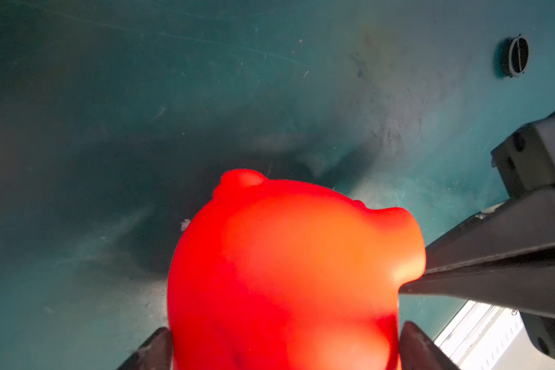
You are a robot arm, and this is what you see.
**Quick sanity check: is the red piggy bank at pixel (x=292, y=266) closer than 3.3 centimeters to the end effector tips? Return a boolean.**
true

